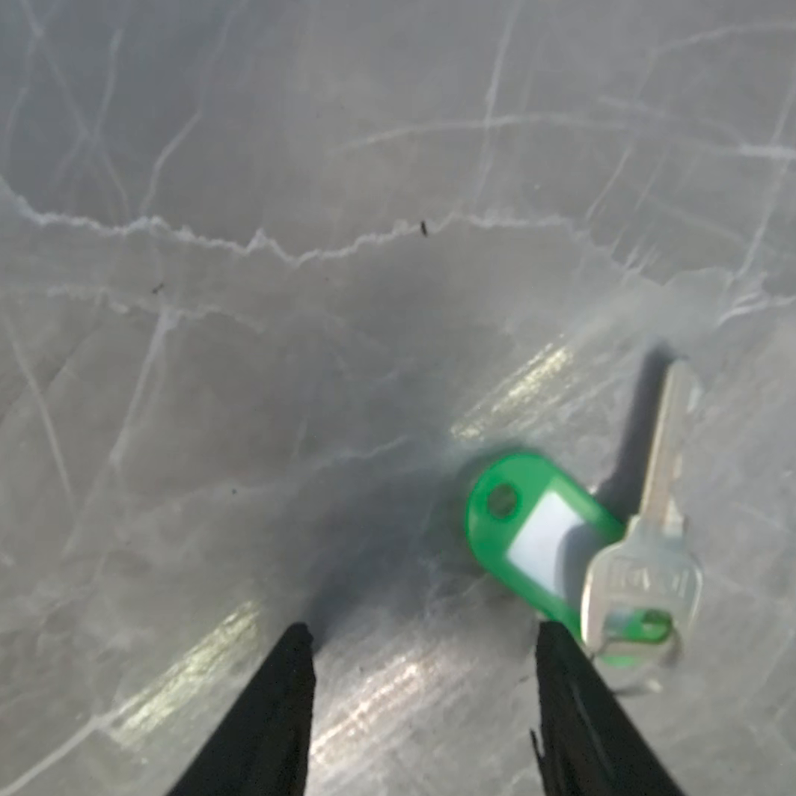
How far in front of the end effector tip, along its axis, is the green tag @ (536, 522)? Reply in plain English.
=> The along-axis distance from the fingertips to the green tag @ (536, 522) works out to 1.2 centimeters.
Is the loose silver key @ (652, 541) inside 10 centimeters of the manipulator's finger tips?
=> yep
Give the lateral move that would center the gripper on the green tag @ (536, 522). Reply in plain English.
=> The arm's lateral step to align the jaws with the green tag @ (536, 522) is 2.3 centimeters right.
